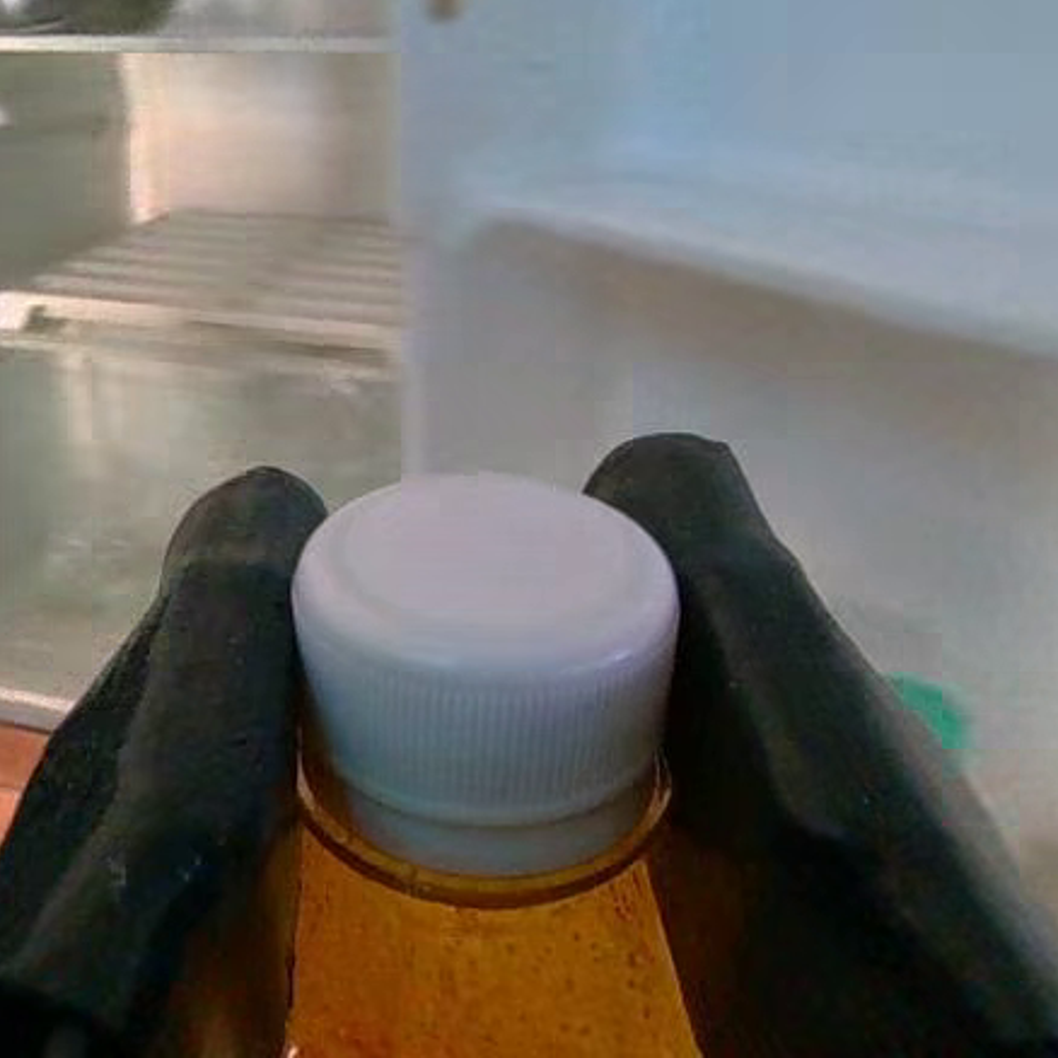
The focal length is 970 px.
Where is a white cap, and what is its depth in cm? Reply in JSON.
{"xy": [481, 638], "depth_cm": 6.4}
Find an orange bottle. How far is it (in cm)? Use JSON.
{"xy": [477, 955], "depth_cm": 7.2}
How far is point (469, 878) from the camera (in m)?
0.07
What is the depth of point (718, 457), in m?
0.09
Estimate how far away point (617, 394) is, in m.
0.31
